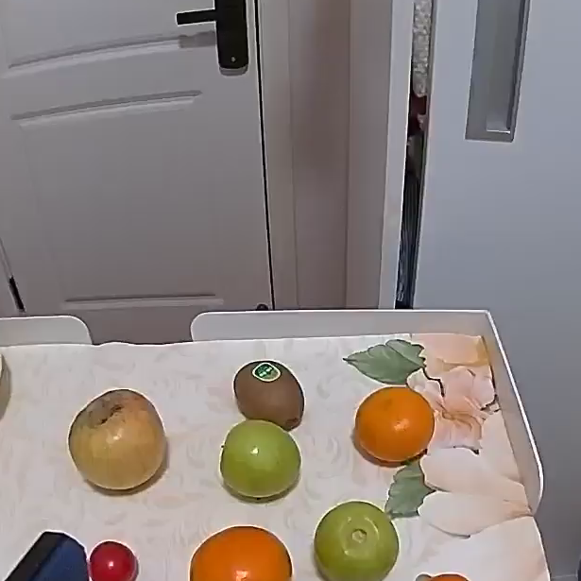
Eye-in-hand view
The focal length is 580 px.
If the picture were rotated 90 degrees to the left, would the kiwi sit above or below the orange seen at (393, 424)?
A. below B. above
A
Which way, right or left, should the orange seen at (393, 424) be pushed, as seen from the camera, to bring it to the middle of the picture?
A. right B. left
B
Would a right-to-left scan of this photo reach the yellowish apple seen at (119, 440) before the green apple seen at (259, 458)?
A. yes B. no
B
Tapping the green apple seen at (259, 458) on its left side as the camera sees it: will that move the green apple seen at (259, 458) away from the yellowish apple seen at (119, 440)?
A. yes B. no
A
